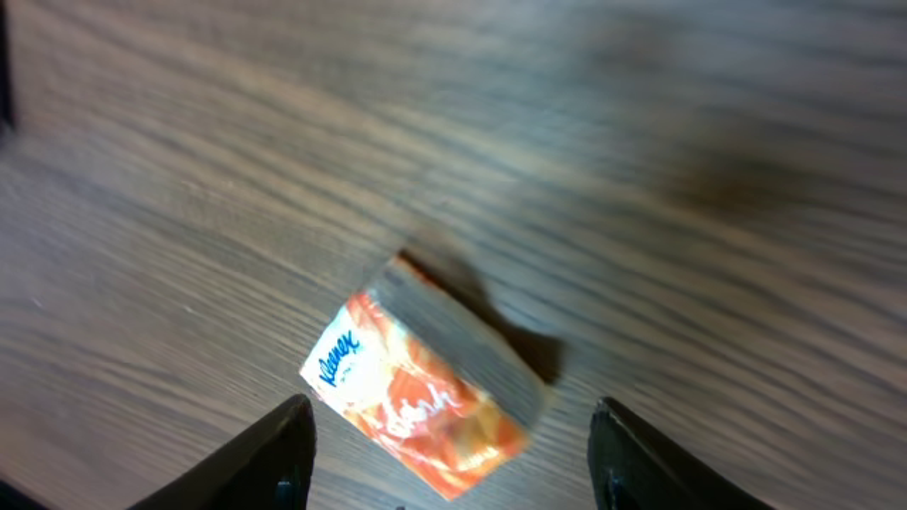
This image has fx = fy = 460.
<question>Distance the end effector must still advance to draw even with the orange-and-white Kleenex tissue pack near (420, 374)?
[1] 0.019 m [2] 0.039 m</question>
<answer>2</answer>
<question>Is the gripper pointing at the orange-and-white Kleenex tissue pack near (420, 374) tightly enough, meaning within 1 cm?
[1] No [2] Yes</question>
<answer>1</answer>
